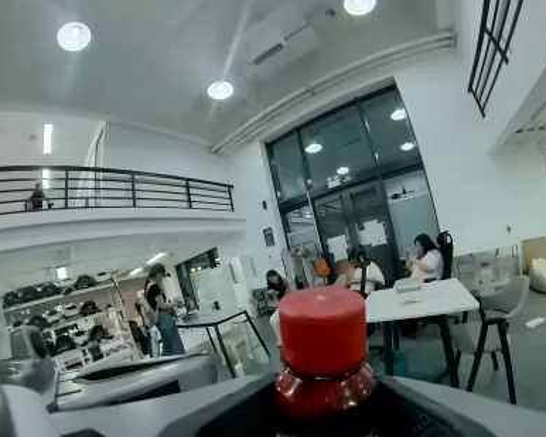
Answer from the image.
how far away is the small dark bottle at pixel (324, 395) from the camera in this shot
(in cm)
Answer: 9
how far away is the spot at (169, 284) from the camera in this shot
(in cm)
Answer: 865
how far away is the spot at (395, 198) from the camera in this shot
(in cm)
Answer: 388
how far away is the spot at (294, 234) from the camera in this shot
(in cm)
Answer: 530
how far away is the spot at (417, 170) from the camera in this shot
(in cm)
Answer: 364
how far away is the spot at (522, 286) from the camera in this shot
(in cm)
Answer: 66
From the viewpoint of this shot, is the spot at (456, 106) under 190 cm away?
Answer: No.
